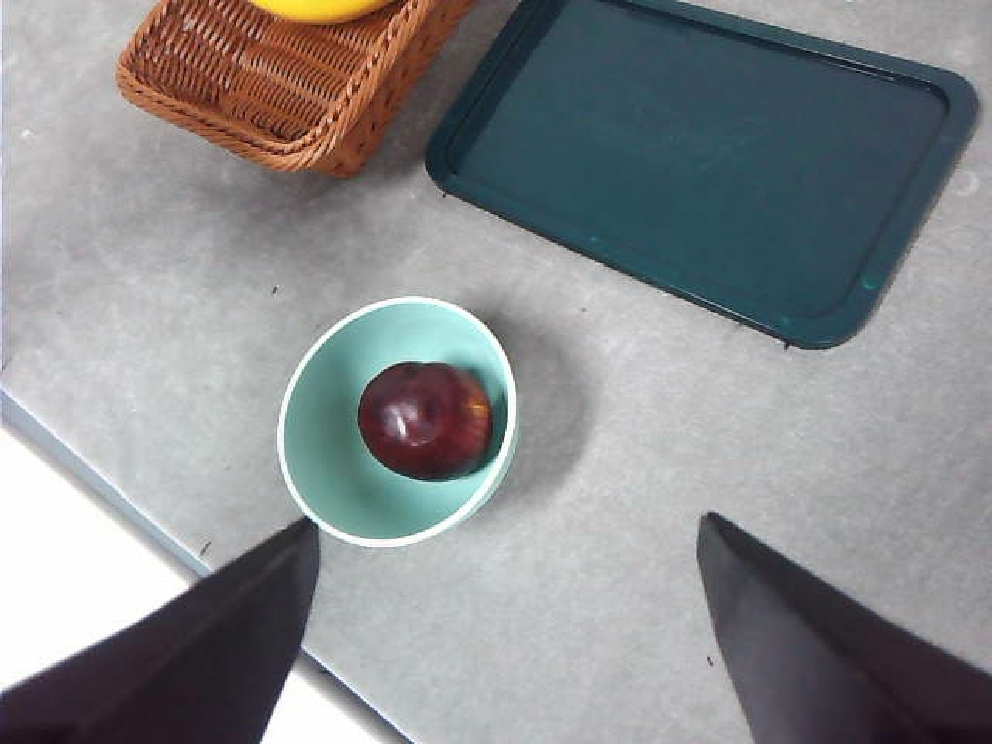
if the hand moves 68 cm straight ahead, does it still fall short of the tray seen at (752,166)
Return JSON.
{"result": false}
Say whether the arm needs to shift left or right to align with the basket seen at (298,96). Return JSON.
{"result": "left"}
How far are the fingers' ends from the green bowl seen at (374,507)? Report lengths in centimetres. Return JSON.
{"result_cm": 24.5}
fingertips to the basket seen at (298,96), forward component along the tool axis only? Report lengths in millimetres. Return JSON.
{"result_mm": 401}
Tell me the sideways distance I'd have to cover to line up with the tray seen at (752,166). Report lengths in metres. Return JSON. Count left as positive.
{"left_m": -0.129}
